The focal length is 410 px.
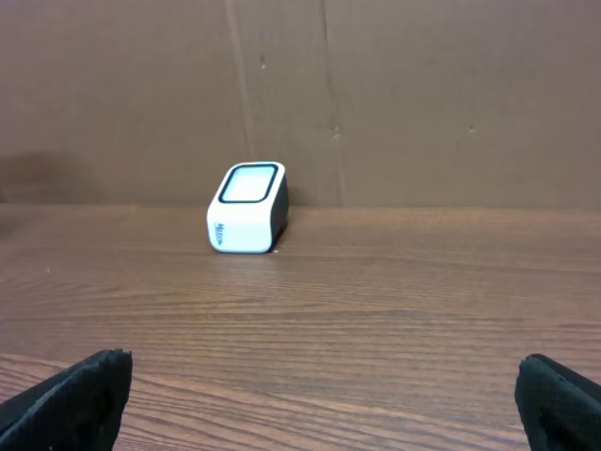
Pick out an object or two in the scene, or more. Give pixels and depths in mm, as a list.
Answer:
- small white barcode scanner (248,208): 527 mm
- brown cardboard wall (492,102): 514 mm

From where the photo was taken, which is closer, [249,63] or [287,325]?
[287,325]

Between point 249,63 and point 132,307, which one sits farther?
point 249,63

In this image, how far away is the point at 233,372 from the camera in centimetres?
35.3

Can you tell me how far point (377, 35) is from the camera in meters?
0.527

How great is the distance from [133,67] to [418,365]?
620mm

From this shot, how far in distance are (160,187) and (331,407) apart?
567mm

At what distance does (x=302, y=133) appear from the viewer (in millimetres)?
620

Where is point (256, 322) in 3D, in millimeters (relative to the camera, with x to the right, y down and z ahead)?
(-44, 97, 412)

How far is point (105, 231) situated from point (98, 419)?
65.1 centimetres

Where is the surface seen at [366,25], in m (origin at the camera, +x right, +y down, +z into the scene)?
(0.087, -0.262, 0.526)

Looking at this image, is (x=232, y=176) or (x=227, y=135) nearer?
(x=232, y=176)

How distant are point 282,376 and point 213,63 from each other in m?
0.477

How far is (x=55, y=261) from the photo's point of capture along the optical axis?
602 mm

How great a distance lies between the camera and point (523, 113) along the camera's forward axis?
0.508 metres

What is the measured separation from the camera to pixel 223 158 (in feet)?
2.251

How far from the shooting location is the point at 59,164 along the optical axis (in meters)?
0.816

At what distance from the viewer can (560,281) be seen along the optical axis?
40.2 cm
